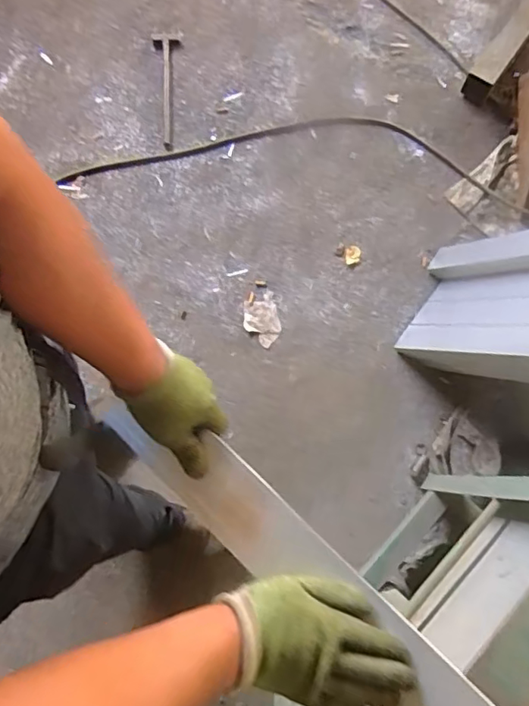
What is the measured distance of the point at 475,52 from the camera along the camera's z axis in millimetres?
1445

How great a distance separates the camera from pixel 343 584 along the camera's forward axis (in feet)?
1.859

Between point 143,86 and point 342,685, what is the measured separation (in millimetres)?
1531

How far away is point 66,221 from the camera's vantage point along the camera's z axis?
0.448 m

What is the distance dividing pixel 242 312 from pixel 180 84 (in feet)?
2.243

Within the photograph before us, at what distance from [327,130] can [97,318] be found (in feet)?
3.824

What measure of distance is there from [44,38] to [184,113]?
1.614 feet

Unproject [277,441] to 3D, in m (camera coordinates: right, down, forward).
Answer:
(0.033, 0.218, 1.354)

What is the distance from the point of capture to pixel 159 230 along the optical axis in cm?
146.3

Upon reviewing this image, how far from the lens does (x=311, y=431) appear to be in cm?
136.0

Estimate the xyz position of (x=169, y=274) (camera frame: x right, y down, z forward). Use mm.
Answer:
(-248, -206, 1443)

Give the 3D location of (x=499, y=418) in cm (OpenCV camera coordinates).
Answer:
(55.1, 15.3, 127.8)

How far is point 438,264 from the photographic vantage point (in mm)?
1379

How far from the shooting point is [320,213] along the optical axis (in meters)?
1.452

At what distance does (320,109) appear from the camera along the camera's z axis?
149.2 centimetres

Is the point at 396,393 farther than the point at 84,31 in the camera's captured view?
No

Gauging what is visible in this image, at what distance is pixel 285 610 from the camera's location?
52.2 centimetres

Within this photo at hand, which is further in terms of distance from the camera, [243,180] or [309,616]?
[243,180]

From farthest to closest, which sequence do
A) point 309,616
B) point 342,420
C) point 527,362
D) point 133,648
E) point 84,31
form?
point 84,31 > point 342,420 > point 527,362 > point 309,616 > point 133,648

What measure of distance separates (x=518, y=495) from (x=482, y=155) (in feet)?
3.196

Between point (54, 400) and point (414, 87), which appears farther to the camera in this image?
point (414, 87)

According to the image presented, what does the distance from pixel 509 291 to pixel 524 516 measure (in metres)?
0.479

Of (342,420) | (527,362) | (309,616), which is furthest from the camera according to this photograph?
(342,420)
